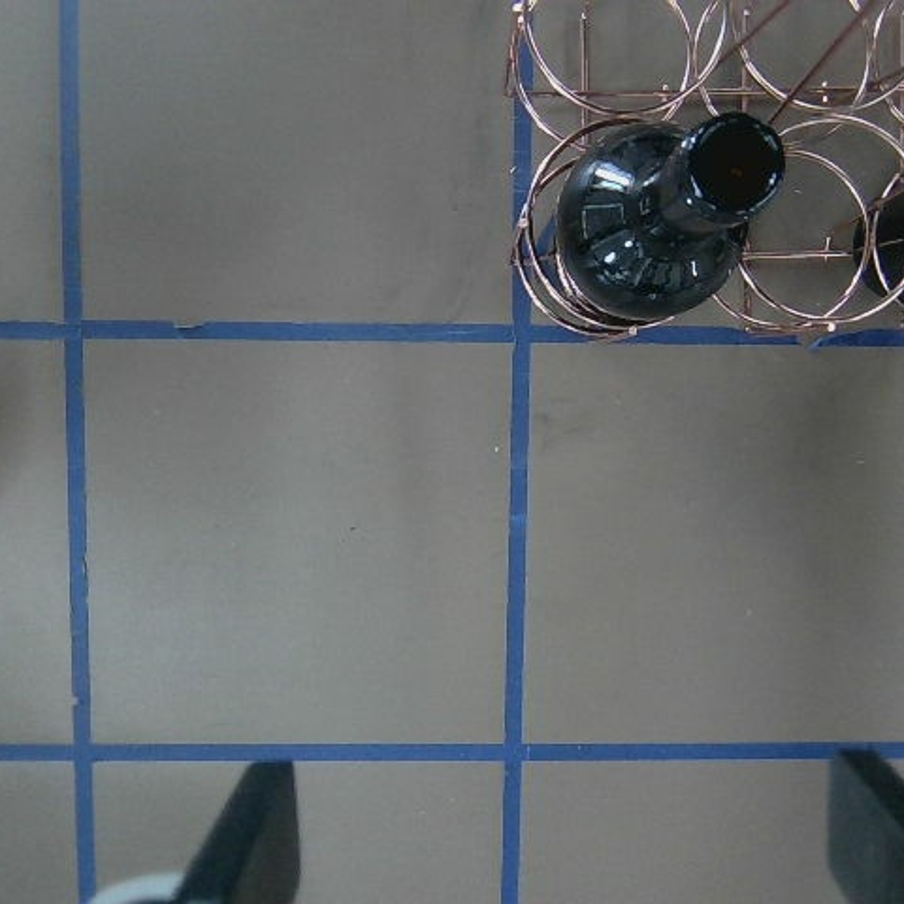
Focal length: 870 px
Only counting the approach direction, the bottle at (661, 198) is forward of the fingertip plane by 4.5 inches.
In the gripper frame, the vertical correction needed to align with the bottle at (661, 198) is 4.9 inches up.
Relative to my fingers, the bottle at (661, 198) is on my right.
